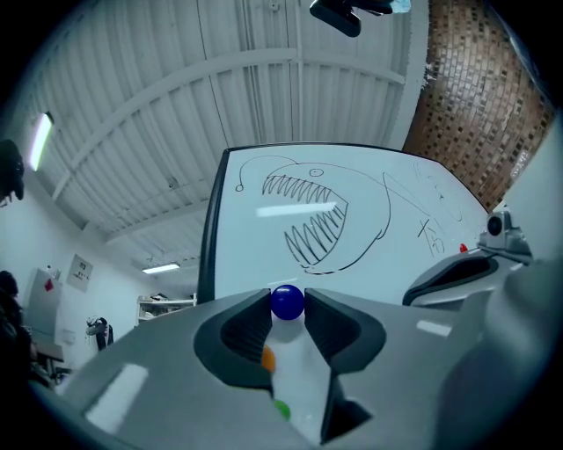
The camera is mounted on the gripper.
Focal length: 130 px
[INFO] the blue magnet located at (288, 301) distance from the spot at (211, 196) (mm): 199
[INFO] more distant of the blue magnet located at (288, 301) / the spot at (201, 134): spot at (201, 134)
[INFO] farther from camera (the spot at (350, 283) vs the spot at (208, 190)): spot at (208, 190)
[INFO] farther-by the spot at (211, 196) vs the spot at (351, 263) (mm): 66
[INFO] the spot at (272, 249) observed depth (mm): 150
